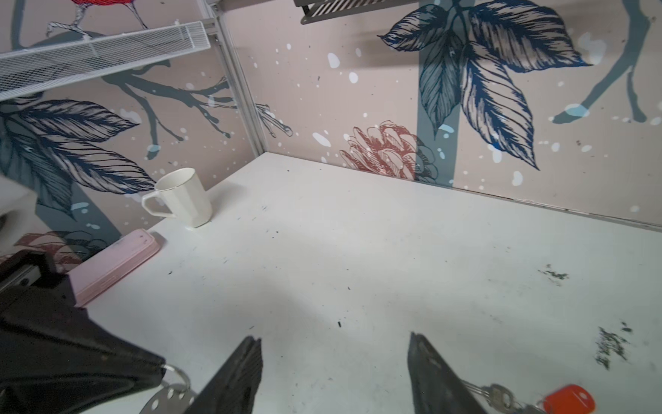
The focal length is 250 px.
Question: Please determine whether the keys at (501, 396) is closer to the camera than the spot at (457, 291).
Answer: yes

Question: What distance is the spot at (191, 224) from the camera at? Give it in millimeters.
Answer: approximately 591 millimeters

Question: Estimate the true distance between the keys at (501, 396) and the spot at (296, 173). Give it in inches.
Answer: approximately 23.2 inches

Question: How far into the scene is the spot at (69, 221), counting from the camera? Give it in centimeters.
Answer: approximately 57.1 centimeters

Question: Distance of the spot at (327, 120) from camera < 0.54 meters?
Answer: no

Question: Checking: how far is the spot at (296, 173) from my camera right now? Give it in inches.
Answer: approximately 28.0 inches

